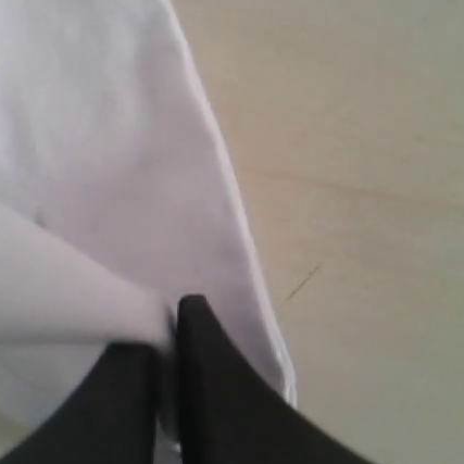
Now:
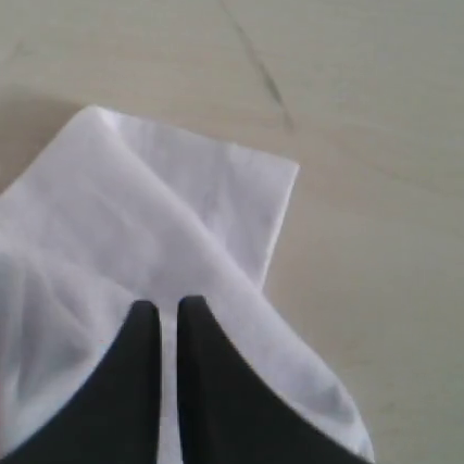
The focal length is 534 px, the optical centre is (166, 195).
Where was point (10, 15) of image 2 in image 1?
out of view
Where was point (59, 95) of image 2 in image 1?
out of view
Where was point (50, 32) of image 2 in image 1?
out of view
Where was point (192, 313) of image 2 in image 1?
on the gripper
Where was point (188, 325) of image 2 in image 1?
on the gripper
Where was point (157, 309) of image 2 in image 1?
on the gripper
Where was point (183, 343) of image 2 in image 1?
on the gripper
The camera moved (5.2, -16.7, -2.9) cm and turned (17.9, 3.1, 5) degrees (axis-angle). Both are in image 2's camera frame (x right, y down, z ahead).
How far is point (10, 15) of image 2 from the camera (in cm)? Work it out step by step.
In image 1: out of view, so can't triangulate
Depth by eye: about 18.3 cm
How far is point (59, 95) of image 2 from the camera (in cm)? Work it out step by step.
In image 1: out of view, so can't triangulate
Depth by eye: about 18.2 cm
